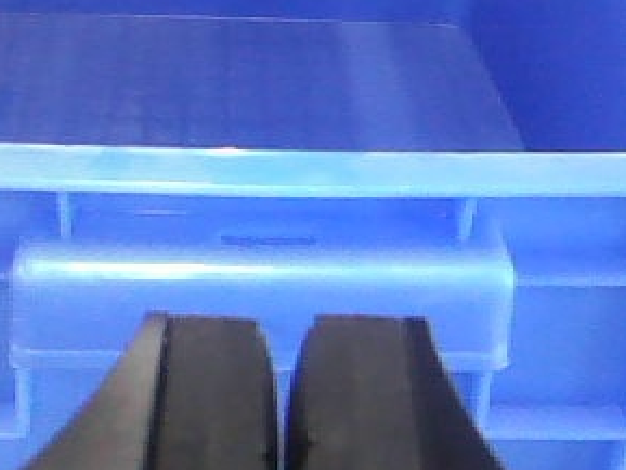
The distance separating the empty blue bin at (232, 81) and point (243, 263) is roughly 36 centimetres.
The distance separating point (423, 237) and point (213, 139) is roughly 31 centimetres.
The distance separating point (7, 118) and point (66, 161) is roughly 33 centimetres.
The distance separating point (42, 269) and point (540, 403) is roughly 13 centimetres.
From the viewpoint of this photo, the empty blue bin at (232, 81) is 57 centimetres away.
